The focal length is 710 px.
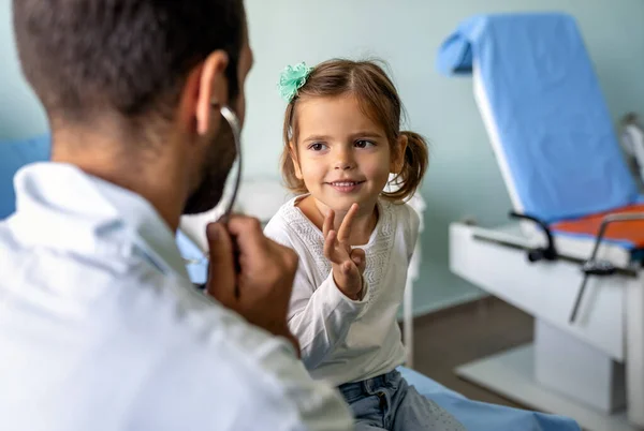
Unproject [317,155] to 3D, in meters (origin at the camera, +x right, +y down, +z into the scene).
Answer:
(-0.01, -0.09, 1.09)

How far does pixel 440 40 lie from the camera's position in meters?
2.65

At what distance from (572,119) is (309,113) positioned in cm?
155

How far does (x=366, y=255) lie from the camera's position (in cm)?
112

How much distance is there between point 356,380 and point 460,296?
191 cm

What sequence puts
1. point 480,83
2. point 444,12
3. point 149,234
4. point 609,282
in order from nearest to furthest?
point 149,234, point 609,282, point 480,83, point 444,12

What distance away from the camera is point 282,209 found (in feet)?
3.69

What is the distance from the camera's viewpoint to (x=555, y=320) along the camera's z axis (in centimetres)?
205

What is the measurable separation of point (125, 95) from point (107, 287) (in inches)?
7.4

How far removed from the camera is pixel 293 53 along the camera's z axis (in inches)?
83.6

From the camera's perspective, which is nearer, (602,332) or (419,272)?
(602,332)

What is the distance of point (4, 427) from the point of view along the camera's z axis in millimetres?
549

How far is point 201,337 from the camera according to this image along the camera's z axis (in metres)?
0.53

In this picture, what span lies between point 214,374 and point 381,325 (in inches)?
24.2

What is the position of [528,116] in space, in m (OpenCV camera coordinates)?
(0.66, -0.32, 2.28)

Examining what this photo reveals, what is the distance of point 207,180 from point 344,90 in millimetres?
403

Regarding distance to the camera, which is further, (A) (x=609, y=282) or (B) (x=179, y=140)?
(A) (x=609, y=282)

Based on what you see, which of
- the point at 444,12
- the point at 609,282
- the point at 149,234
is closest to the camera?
the point at 149,234

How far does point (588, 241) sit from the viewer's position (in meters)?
1.96

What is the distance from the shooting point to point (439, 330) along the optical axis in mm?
2775

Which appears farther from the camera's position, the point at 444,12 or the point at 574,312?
the point at 444,12

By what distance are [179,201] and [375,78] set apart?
0.50 m

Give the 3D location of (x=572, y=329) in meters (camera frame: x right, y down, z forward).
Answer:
(0.71, 0.32, 2.00)
